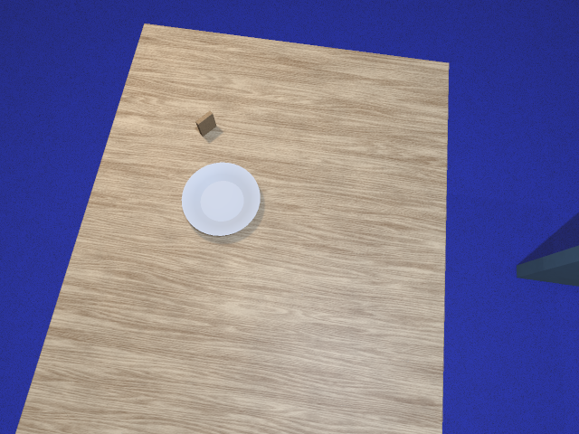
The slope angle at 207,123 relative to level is 89 degrees.
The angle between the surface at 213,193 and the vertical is 90 degrees.
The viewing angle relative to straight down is 18 degrees.
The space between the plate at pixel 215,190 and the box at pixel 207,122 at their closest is 8 cm.
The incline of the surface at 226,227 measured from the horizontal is 28 degrees.
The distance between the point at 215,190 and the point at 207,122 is 15 cm.
